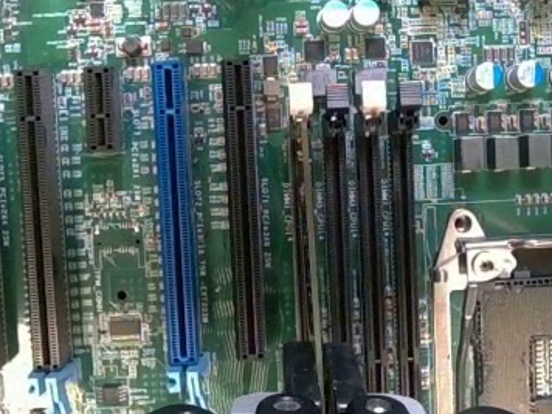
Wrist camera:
[request] What's the distance from my viewpoint to the empty processor socket near (549, 354) (millimeters)?
[reply] Roughly 194mm from the viewpoint.
[request] So how far away from us is the spot at (42, 393) in this picture (millimeters)?
[reply] Somewhere near 178mm.
[request] Estimate the camera's range to the motherboard near (118, 207). Give it in millimeters.
[reply] Roughly 190mm.
[request] What's the distance to the spot at (428, 64) from the camera position (millimeters)?
[reply] Depth: 190mm.
[request] Depth of the spot at (42, 11) from the viewer (millimeters)?
[reply] Maybe 186mm.
[request] Along the viewing direction, how far away is the spot at (225, 377) (millimeters)?
[reply] 194mm, roughly.
